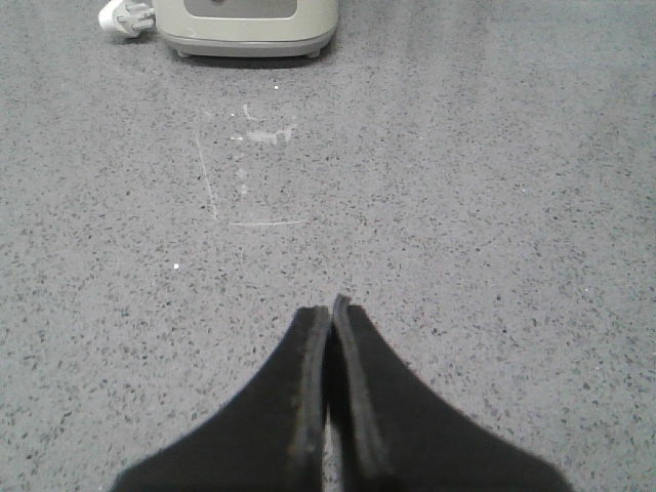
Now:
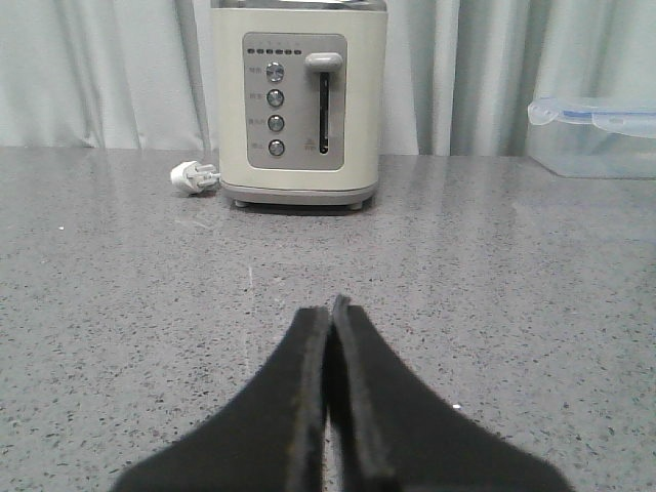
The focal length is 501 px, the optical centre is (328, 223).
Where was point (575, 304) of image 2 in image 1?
[525, 179]
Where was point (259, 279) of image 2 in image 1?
[212, 162]
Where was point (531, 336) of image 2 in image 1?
[477, 221]
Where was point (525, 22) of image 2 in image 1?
out of view
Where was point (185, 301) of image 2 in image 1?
[137, 195]
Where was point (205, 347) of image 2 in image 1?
[164, 251]
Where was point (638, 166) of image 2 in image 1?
out of view
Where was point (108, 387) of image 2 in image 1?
[73, 303]
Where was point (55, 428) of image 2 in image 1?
[31, 351]
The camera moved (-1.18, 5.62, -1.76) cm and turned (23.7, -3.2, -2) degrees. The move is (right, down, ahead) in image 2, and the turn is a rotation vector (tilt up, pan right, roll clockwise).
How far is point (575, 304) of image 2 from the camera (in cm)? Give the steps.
In image 1: (525, 179)
Lens distortion: small
With the camera's turn undone = (525, 179) rotated by (-23.7, 3.2, 2) degrees = (568, 402)
Disparity in y = 402 - 304 = 98 px
Pixels from centre = 402 - 223 = 179 px
Depth = (focal length * move down - pixels from centre * move ahead) / disparity = (501 * 5.62 - 179 * (-1.76)) / 98 = (2815.62 - (-315.04)) / 98 = 3130.66 / 98 = 31.9 cm
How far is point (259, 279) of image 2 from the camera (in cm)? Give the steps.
In image 1: (212, 162)
Lens distortion: small
With the camera's turn undone = (212, 162) rotated by (-23.7, 3.2, 2) degrees = (237, 370)
Disparity in y = 370 - 279 = 91 px
Pixels from centre = 370 - 223 = 147 px
Depth = (focal length * move down - pixels from centre * move ahead) / disparity = (501 * 5.62 - 147 * (-1.76)) / 91 = (2815.62 - (-258.72)) / 91 = 3074.34 / 91 = 33.8 cm
